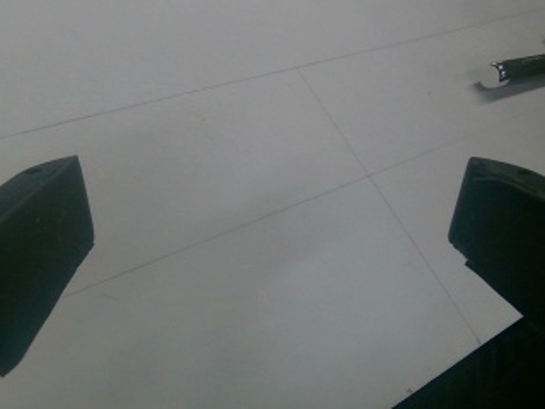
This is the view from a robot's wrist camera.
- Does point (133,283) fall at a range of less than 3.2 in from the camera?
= nope
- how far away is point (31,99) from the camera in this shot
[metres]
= 0.196
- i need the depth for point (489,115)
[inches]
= 11.2
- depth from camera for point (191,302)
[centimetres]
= 17.1
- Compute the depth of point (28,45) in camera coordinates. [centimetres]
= 21.1
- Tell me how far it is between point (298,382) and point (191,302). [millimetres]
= 61
